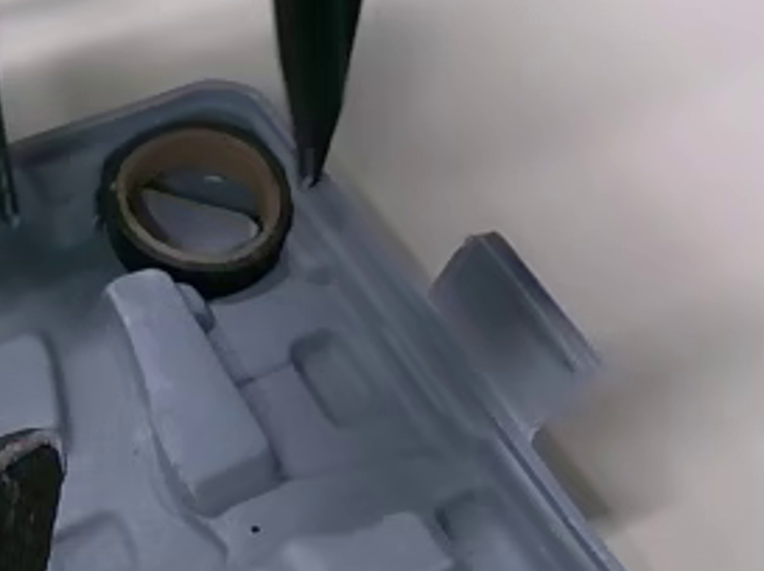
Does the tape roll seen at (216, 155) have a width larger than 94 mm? No
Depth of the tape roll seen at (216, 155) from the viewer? 25.9 cm
